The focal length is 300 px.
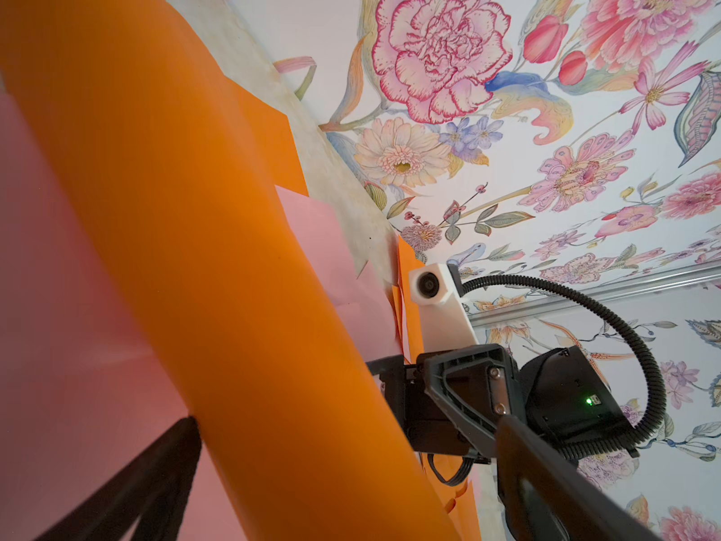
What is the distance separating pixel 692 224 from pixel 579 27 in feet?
1.75

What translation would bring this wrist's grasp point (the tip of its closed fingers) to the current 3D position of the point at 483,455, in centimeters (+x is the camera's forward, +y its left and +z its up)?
(8.3, -7.4, -5.1)

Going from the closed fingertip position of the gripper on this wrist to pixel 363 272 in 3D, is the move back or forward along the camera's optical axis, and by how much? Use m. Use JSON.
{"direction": "forward", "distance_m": 0.268}

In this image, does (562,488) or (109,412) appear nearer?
(562,488)

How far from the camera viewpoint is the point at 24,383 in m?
0.10

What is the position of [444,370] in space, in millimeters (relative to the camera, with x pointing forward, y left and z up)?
(173, -46, -52)

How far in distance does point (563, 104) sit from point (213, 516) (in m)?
0.48

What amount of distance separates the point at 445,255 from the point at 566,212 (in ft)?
0.71

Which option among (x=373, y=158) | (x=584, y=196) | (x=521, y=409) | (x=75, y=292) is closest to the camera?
(x=75, y=292)

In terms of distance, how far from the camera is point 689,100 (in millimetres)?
374

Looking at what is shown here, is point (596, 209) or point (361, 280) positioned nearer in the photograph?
point (361, 280)

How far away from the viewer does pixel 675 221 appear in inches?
23.17

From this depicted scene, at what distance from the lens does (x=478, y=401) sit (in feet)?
0.64

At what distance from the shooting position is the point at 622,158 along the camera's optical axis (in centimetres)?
44.5

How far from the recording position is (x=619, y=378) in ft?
2.46

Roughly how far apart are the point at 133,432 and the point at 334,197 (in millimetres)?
277

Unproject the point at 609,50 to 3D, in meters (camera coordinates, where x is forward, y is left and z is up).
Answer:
(0.318, -0.256, 0.213)

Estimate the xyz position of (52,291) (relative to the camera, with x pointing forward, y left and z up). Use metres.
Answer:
(0.106, 0.113, -0.007)

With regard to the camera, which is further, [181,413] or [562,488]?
[181,413]

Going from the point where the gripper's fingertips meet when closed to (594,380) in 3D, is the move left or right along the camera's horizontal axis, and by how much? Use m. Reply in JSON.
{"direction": "right", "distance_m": 0.174}

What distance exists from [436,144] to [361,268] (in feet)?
0.61

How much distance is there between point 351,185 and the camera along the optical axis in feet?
1.35

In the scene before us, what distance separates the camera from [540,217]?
0.55 meters

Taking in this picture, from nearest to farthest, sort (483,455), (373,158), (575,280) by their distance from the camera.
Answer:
(483,455)
(373,158)
(575,280)

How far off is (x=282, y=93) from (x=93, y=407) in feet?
0.96

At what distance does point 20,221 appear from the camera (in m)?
0.10

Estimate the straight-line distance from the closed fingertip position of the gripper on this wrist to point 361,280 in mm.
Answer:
259
